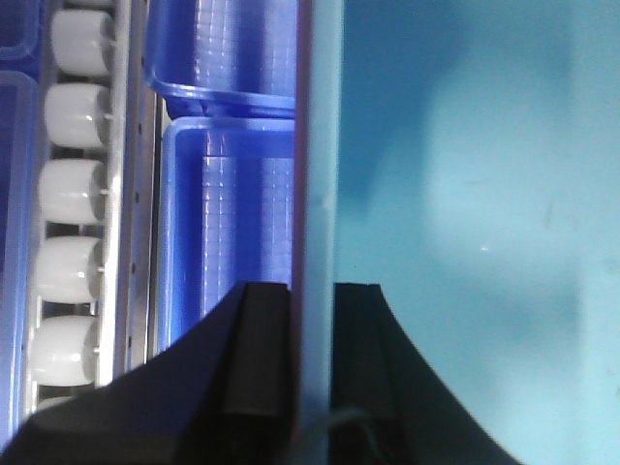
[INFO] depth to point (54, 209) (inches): 9
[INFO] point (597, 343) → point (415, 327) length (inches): 3
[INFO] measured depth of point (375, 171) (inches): 8
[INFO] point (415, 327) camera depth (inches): 8
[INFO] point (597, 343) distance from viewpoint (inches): 8
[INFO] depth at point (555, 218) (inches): 8
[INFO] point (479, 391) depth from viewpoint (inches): 8
